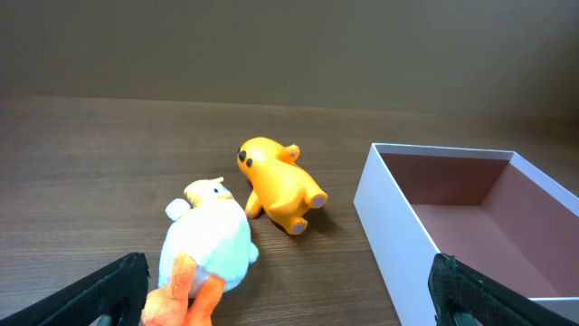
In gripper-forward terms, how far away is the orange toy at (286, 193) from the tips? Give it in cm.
19.1
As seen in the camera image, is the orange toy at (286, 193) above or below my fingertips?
above
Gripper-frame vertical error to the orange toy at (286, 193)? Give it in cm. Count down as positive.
9.0
